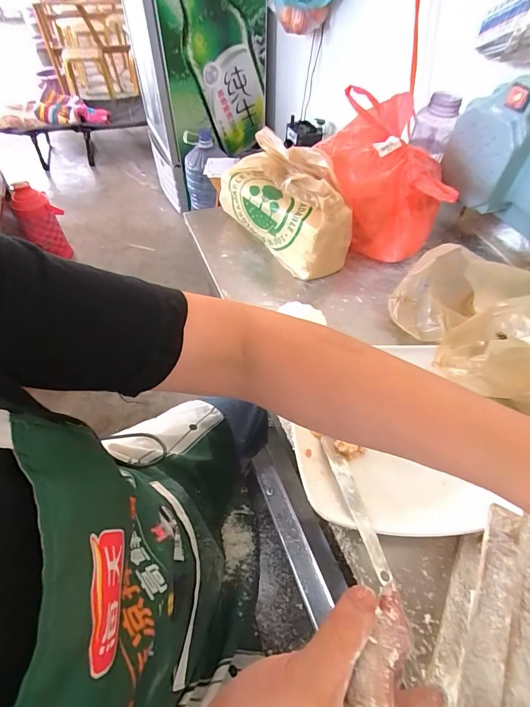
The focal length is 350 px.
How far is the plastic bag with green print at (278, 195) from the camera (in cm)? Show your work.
Edge pixels: (234, 164), (342, 266)
True span ~ 25.2 cm
Apparent span = sqrt((342 - 234)**2 + (266 - 164)**2) = 149 px
Distance = focal length * true span / apparent span = 350 * 25.2 / 149 = 59.2 cm
